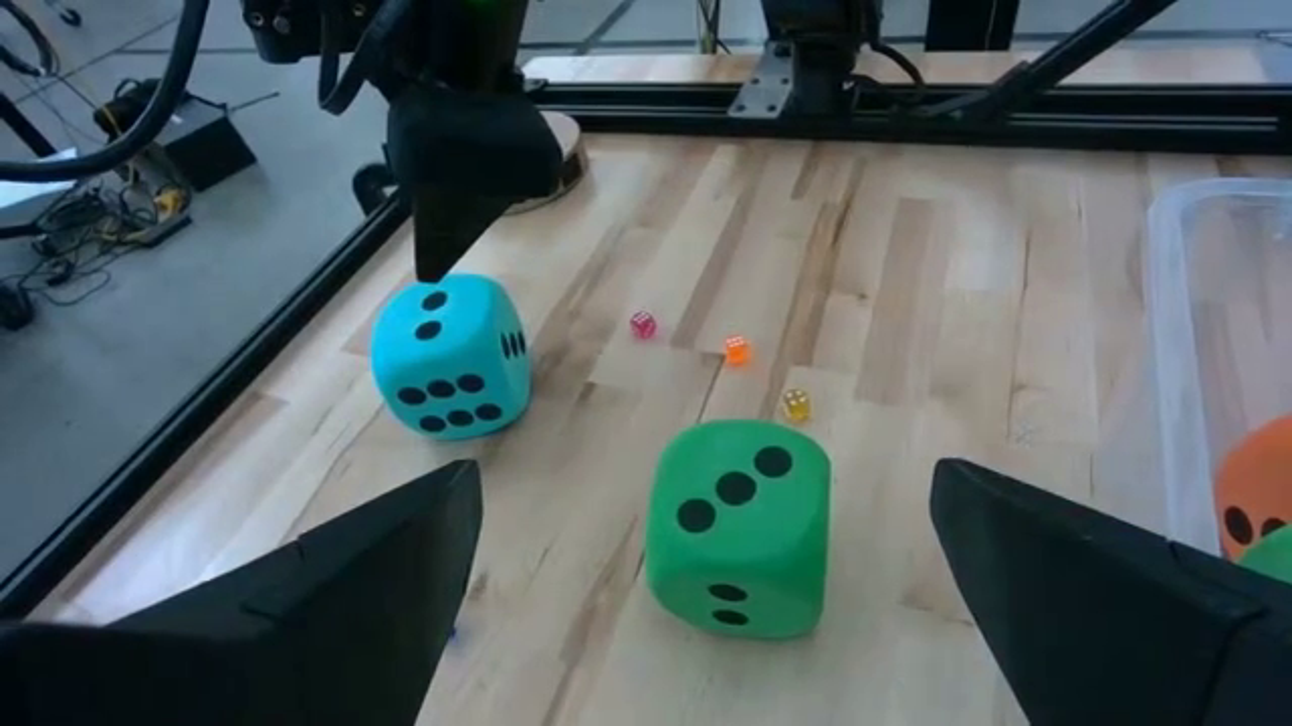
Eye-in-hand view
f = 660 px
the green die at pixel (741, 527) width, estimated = 3.0 inches
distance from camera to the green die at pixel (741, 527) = 10.8 inches
